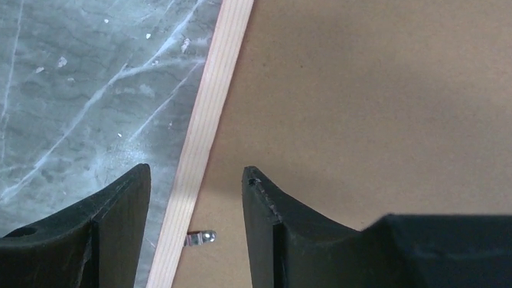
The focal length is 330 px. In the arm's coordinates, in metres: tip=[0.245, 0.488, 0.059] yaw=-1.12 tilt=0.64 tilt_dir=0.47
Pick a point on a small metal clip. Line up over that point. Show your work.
Small metal clip: at (197, 238)
Where the gripper would land: (198, 153)
Gap right in the picture ≈ -0.002 m
Gap up in the picture ≈ -0.056 m
Picture right, in the arm's axes = (cos(yaw), sin(yaw)) = (cos(-1.12), sin(-1.12)) = (0.436, -0.900)
Picture up, in the arm's axes = (-sin(yaw), cos(yaw)) = (0.900, 0.436)
Move = gap right × picture right + gap up × picture up = -0.002 × (0.436, -0.900) + (-0.056) × (0.900, 0.436) = (-0.051, -0.023) m
New position = tip + move = (0.245, 0.488) + (-0.051, -0.023) = (0.194, 0.465) m
Length of the move = √((-0.051)² + (-0.023)²) = 0.056 m
Lined up before moving (within 0.02 m)? 0.056 ≥ 0.02, so no
